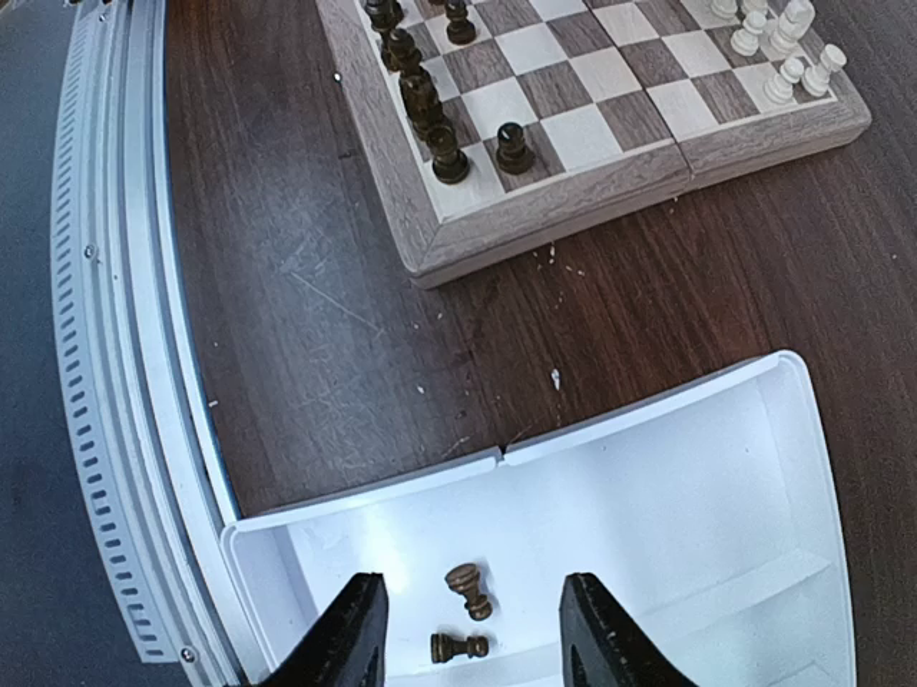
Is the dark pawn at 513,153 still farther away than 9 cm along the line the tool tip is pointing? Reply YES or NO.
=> YES.
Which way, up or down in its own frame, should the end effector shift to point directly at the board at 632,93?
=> Up.
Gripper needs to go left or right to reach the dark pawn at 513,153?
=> Right.
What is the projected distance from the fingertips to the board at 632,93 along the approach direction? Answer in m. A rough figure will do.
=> 0.18 m.
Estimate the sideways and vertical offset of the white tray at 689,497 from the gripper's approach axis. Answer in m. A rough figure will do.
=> 0.10 m right and 0.06 m down.
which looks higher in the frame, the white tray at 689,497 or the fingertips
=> The white tray at 689,497.
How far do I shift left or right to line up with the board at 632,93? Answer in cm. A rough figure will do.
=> 8 cm right.
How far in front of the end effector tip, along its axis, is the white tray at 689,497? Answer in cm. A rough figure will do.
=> 10 cm.
